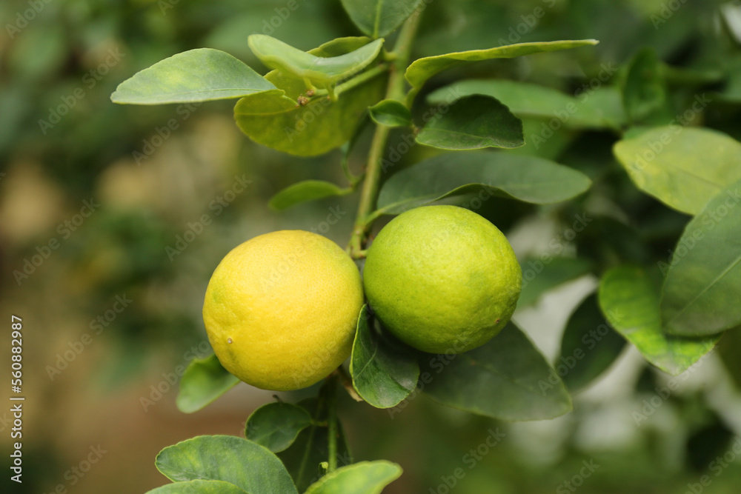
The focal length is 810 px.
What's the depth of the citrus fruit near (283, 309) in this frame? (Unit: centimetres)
20.7
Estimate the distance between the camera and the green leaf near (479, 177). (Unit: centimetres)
23.8
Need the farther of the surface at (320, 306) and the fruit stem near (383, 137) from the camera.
fruit stem near (383, 137)
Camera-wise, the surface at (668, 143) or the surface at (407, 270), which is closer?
surface at (407, 270)
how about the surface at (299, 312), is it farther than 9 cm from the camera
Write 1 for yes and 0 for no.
1
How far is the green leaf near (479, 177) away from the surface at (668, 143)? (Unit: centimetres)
6.5
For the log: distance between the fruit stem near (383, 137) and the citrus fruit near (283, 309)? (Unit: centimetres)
7.4
